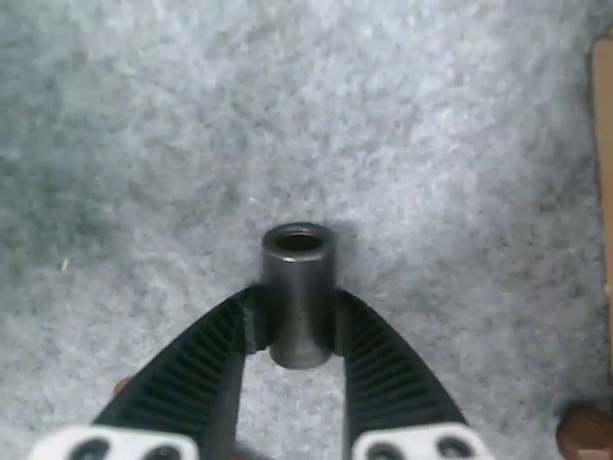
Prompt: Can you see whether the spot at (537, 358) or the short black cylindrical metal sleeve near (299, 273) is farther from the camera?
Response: spot at (537, 358)

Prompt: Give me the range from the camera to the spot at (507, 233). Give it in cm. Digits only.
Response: 10.9

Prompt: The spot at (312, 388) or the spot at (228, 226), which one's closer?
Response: spot at (228, 226)

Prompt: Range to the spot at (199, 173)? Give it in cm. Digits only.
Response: 10.2

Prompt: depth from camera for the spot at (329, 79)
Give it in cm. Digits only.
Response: 9.3

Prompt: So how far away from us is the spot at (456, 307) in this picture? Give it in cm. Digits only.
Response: 11.9

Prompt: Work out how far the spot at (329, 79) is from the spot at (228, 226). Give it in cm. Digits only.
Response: 4.3

